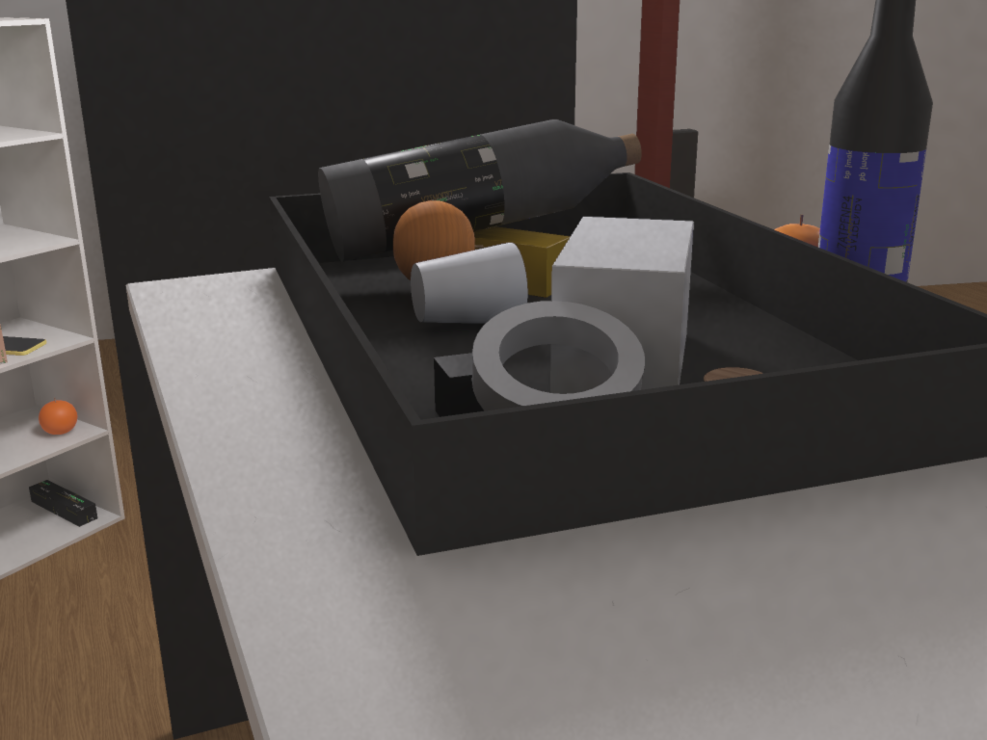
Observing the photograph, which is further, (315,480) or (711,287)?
(711,287)

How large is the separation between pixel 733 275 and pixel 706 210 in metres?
0.077

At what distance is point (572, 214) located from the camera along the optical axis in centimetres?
115.5

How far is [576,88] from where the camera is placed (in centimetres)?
329.7

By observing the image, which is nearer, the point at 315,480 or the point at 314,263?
the point at 315,480

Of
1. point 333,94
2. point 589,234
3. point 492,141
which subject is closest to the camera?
point 589,234

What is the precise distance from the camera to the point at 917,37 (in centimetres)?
345.3

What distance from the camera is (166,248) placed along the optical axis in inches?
52.17

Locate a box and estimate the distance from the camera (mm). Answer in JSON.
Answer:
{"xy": [628, 291], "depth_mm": 700}

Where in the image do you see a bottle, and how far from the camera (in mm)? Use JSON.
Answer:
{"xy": [469, 180], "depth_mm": 946}

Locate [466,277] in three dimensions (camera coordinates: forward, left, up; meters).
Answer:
(0.843, 0.022, 0.075)

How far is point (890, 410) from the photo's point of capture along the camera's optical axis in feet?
2.010

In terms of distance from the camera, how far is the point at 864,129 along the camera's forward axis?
0.823 meters

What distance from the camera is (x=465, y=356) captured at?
704mm

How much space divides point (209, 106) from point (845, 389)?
95.0cm

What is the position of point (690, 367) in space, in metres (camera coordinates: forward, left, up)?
(0.792, -0.151, 0.002)

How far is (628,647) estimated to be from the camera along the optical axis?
47.0 cm

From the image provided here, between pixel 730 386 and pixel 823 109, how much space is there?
3.195 meters

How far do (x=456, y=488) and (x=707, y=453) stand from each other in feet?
0.482
